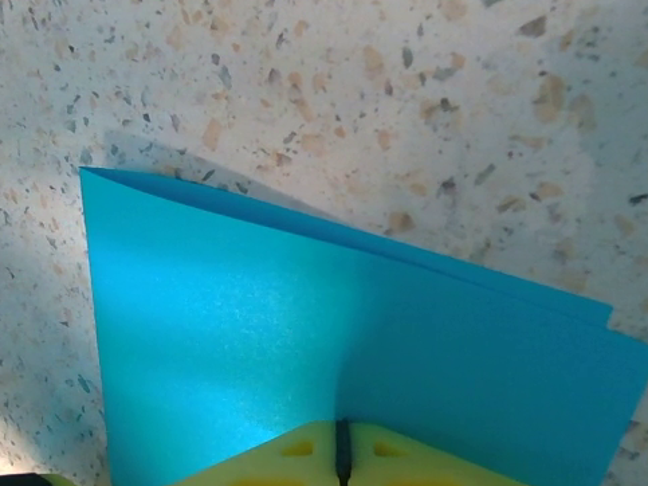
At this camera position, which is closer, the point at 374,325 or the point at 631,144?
the point at 631,144

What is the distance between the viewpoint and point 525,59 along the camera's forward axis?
2.51 inches

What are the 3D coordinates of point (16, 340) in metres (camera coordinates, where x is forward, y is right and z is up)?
(0.142, -0.083, -0.026)

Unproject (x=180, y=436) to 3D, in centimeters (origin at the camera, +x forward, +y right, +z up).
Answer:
(11.5, -3.1, -4.3)

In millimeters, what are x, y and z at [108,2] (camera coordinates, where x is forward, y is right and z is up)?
(96, -39, 43)

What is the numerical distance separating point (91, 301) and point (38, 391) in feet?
0.14

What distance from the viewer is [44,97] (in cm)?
11.1

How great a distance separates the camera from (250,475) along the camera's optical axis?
7.0cm

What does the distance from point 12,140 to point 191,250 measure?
0.189 feet

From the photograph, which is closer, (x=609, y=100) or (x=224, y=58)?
(x=609, y=100)

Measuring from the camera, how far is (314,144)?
0.268ft

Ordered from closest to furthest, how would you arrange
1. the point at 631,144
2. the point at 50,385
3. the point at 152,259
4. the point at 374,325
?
1. the point at 631,144
2. the point at 374,325
3. the point at 152,259
4. the point at 50,385

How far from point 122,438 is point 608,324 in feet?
0.36

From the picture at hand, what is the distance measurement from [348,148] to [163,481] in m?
0.09

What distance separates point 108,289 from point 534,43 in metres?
0.09

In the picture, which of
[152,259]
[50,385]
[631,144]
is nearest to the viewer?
[631,144]

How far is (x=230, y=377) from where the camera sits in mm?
101

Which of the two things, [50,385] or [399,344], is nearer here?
[399,344]

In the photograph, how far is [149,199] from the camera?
0.323 ft

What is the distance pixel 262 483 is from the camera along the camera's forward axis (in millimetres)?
69

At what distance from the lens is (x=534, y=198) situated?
0.07 meters

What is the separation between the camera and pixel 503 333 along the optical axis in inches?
2.83

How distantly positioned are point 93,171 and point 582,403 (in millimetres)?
96
